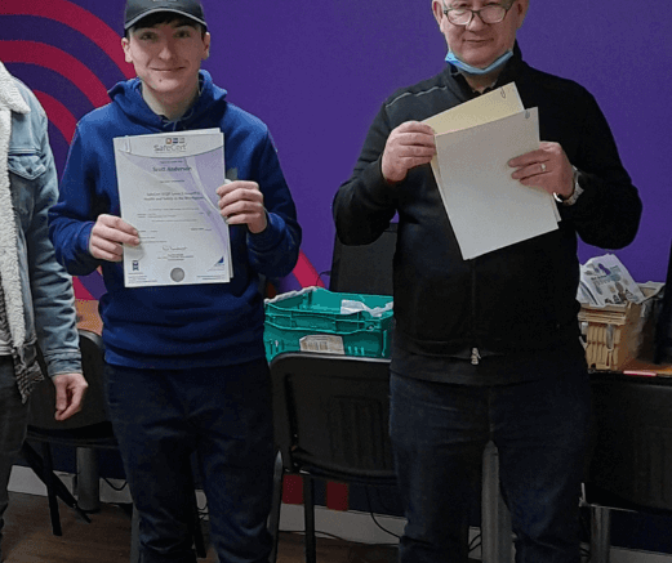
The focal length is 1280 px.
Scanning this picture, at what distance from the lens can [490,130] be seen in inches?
104

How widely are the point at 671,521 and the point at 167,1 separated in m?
2.33

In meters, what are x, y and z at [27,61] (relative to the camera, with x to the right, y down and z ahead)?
(-1.12, -0.81, 4.66)

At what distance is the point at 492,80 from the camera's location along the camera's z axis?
2793 millimetres

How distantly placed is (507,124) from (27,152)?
97 centimetres

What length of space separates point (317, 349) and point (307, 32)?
1196mm

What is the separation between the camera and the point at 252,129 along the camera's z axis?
2642mm

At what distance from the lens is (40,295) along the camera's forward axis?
8.79ft

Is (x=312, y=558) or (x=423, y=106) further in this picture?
(x=312, y=558)

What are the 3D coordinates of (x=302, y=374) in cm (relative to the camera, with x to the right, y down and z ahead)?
(-9, 24, 338)

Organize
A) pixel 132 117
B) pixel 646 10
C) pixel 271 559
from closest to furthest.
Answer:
pixel 132 117
pixel 271 559
pixel 646 10

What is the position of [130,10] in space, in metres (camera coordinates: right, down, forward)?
(-0.40, -0.53, 2.51)

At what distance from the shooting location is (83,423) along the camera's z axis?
379cm

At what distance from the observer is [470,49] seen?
2.75 m

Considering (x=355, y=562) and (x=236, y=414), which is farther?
(x=355, y=562)

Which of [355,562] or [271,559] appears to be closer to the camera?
[271,559]

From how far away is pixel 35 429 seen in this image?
3899 mm

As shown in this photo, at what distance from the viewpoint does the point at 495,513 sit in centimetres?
331

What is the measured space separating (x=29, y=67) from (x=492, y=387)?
2.56 m

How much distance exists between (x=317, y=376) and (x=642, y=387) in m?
0.82

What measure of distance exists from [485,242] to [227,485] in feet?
2.42

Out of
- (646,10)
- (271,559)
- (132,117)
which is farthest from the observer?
(646,10)

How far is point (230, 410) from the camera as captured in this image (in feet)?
8.61
